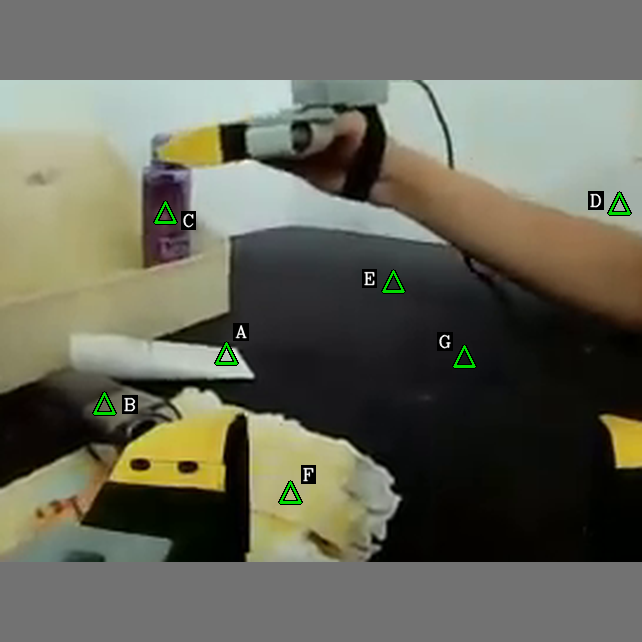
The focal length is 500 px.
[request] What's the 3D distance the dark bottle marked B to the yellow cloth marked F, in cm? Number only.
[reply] 7.4
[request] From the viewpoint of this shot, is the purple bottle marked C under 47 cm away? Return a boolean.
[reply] true
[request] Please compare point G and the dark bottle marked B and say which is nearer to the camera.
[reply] dark bottle marked B
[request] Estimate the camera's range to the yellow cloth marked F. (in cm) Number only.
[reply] 17.9
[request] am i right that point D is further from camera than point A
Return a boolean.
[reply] true
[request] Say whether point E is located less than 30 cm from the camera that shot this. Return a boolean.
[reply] false
